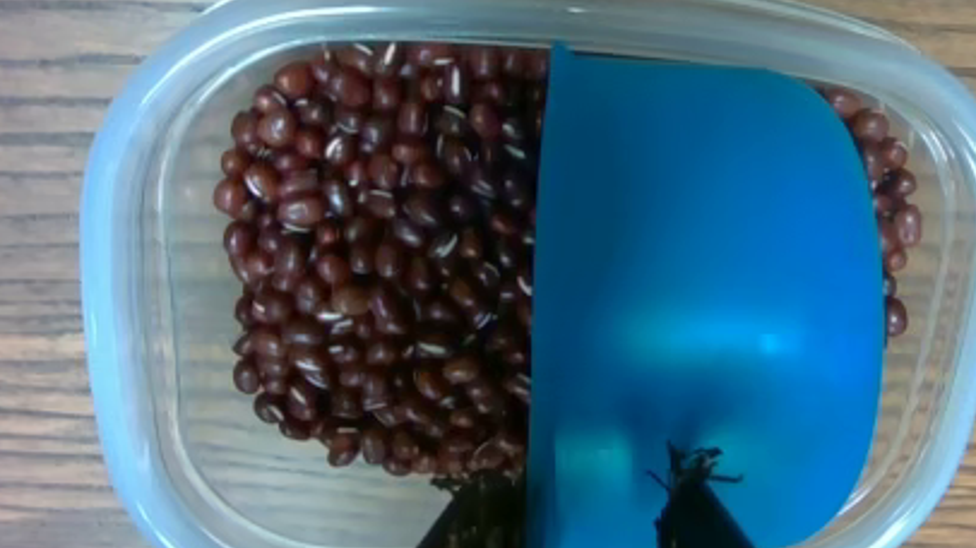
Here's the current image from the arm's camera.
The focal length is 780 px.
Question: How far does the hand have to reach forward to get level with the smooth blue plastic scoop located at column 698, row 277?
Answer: 1.7 centimeters

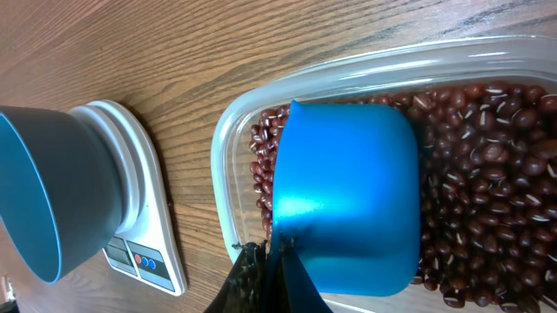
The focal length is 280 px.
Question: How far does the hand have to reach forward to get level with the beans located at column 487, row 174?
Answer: 2.0 centimeters

